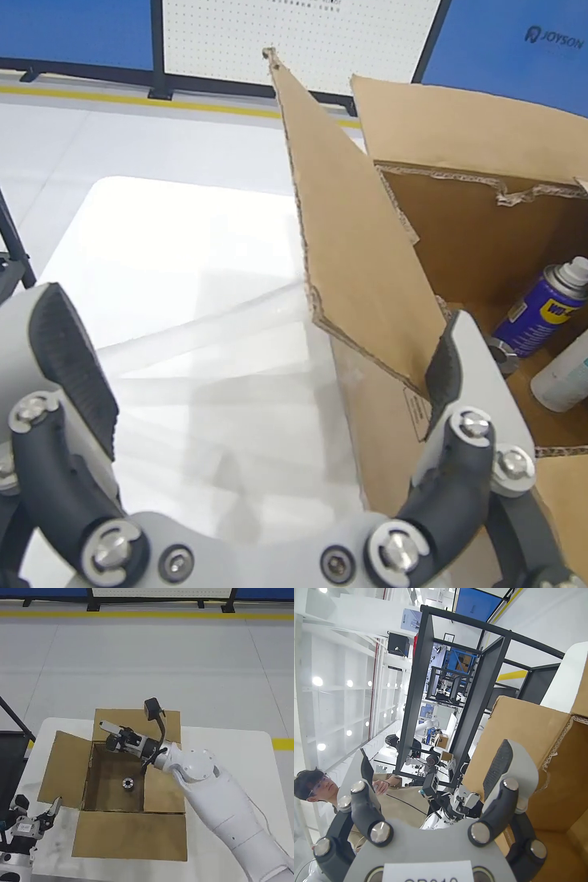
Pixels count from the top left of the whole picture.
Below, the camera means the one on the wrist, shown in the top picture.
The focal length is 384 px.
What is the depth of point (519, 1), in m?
1.972
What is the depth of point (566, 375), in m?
0.319
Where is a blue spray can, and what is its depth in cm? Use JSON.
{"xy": [541, 308], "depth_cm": 34.2}
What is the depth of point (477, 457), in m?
0.075
